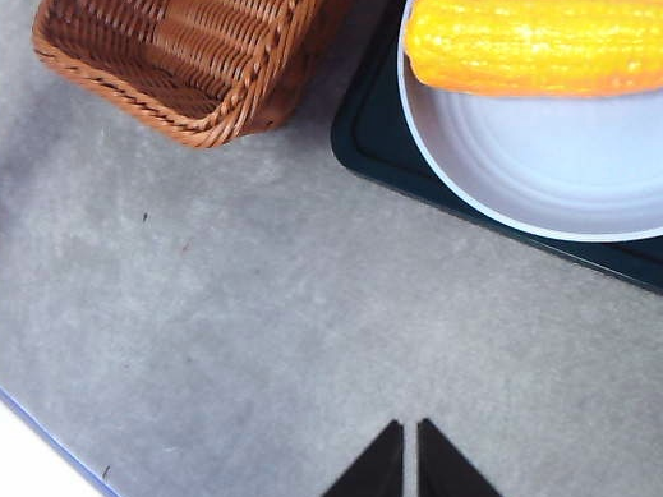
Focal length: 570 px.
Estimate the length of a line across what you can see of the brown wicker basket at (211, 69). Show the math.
Actual size ≈ 14.2 cm
Edges: (56, 70), (312, 70)
Apparent size = 312 − 56 = 256 px
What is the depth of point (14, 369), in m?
0.40
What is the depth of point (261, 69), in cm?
27.8
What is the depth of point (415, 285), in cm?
29.0
